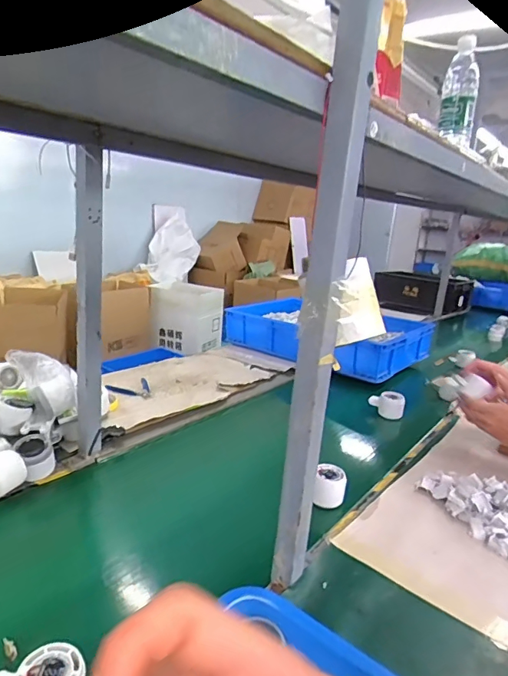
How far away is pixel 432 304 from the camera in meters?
2.782

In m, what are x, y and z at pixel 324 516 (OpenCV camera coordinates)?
(0.116, 0.294, 0.758)

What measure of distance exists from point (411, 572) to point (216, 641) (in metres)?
0.575

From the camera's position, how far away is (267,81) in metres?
0.371

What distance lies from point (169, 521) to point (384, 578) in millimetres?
510

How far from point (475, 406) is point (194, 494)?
1.988 feet

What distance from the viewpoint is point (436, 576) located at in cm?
61.6

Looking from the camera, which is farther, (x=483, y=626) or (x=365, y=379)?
(x=365, y=379)

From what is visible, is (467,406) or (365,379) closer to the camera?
(467,406)

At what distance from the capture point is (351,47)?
418 millimetres

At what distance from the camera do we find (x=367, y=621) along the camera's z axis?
54.1 cm

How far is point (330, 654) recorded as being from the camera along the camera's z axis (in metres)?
0.462

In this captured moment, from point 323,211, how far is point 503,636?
1.747ft

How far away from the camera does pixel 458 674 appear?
0.479 m

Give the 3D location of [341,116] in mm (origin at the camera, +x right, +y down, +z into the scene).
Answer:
(82, -207, 431)

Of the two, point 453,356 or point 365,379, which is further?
point 453,356

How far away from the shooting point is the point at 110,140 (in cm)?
70.4

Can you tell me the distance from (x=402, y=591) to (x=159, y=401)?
68.5 centimetres

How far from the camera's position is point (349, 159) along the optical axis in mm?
438

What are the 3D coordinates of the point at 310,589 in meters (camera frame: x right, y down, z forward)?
(0.071, 0.317, 0.580)

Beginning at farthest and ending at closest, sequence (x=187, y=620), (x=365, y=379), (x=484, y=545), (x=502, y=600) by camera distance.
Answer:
1. (x=365, y=379)
2. (x=484, y=545)
3. (x=502, y=600)
4. (x=187, y=620)

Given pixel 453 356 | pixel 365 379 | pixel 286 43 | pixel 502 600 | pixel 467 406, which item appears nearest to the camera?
pixel 286 43

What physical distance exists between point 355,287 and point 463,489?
47.0cm
